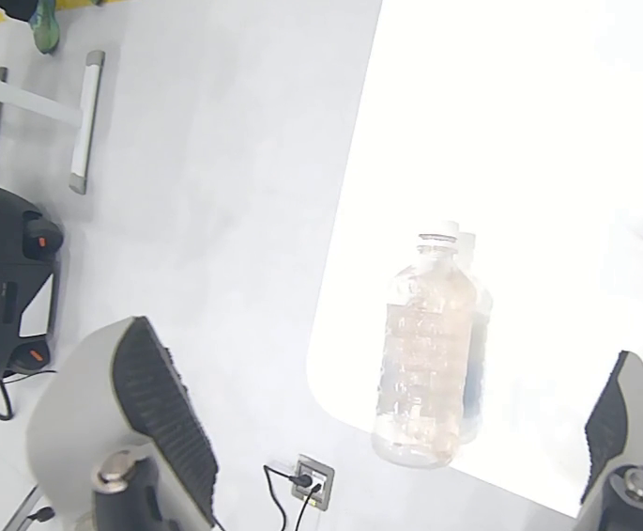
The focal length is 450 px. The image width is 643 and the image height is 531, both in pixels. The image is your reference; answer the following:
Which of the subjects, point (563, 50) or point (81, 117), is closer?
point (563, 50)

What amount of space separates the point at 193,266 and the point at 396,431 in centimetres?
117.1

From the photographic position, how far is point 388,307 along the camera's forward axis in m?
0.34

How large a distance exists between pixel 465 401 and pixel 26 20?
2.17 metres

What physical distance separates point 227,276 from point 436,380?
1070 mm

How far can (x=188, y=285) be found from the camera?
4.619ft

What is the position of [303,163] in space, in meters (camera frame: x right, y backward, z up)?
(-0.042, -1.225, 0.258)

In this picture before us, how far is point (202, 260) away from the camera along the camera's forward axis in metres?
1.38

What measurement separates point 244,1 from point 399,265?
1.27 metres

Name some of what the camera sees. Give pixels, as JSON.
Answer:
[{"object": "clear plastic bottle", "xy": [423, 358]}]

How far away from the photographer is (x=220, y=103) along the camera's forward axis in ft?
4.60

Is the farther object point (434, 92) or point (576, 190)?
point (434, 92)

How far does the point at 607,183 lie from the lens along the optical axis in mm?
298

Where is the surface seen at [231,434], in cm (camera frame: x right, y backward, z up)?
(-26.0, -127.1, -47.9)

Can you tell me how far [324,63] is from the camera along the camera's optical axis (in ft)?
4.00

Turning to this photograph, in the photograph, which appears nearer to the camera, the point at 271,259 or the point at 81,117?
the point at 271,259

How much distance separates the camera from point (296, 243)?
3.980ft

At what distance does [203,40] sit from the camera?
57.54 inches
